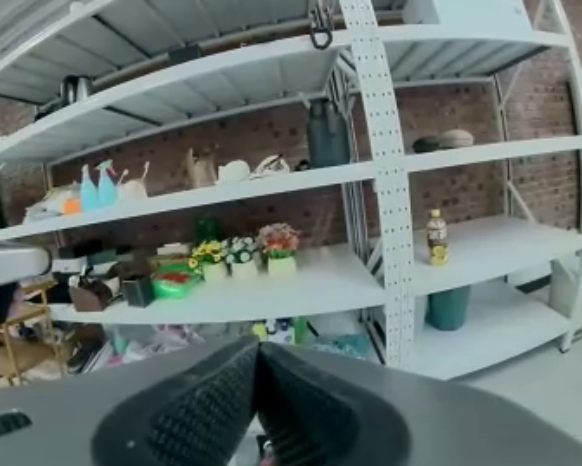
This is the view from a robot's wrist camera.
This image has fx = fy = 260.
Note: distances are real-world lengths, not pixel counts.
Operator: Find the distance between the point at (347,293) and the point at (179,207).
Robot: 0.64 m
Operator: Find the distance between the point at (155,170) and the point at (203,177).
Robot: 0.59 m
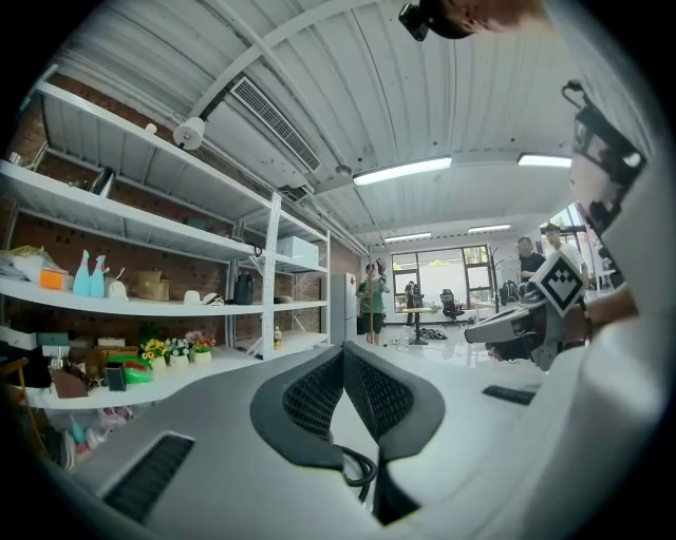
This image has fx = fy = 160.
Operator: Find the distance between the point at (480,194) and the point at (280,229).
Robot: 3.69 m
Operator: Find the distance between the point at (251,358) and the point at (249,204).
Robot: 1.27 m
